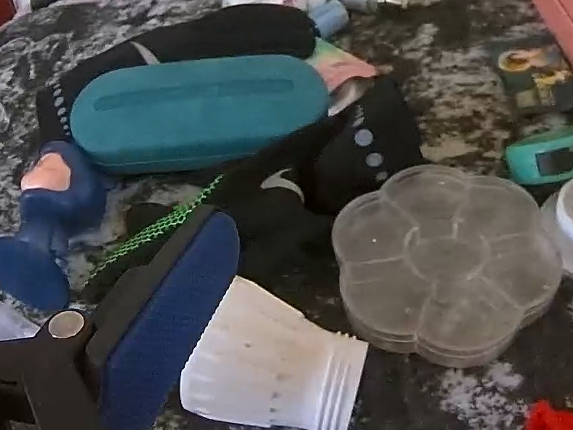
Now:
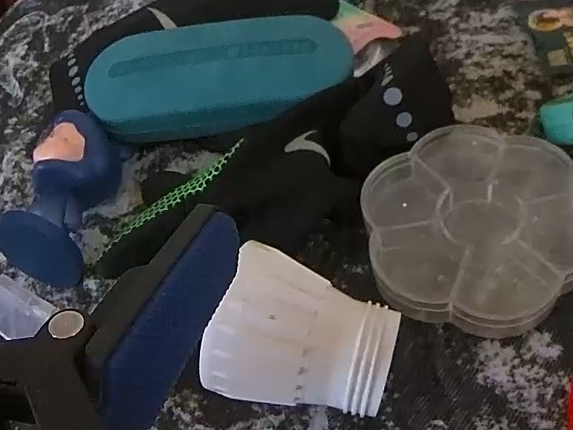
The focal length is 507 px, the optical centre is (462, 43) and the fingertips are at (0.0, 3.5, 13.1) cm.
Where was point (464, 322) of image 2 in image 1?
[428, 352]
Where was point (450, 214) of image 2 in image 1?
[417, 250]
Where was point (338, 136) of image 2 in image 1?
[313, 174]
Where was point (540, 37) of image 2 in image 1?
[509, 77]
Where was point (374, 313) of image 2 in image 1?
[343, 343]
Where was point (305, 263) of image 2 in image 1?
[279, 295]
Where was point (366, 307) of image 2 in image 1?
[336, 337]
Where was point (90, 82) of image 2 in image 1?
[76, 114]
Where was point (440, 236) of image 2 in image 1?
[407, 271]
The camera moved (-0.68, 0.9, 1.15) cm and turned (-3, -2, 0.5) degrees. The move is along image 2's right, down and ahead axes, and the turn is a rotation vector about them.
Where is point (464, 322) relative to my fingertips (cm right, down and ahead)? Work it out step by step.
Same point in image 1: (428, 352)
Lens distortion: too large to triangulate
Depth by eye ≈ 17.6 cm
Right of the camera ≈ 0.1 cm
Down from the camera ≈ 10.8 cm
From the fingertips = (right, down, depth) - fingertips = (0.1, 10.8, 17.6) - (0.0, 3.5, 13.1) = (0.1, 7.3, 4.5) cm
Is that point where the fingertips would close? no
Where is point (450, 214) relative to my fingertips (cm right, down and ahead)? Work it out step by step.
Same point in image 1: (417, 250)
Lens distortion: too large to triangulate
Depth by eye ≈ 20.5 cm
Right of the camera ≈ -0.5 cm
Down from the camera ≈ 7.2 cm
From the fingertips = (right, down, depth) - fingertips = (-0.5, 7.2, 20.5) - (0.0, 3.5, 13.1) = (-0.5, 3.7, 7.4) cm
Is that point where the fingertips would close? no
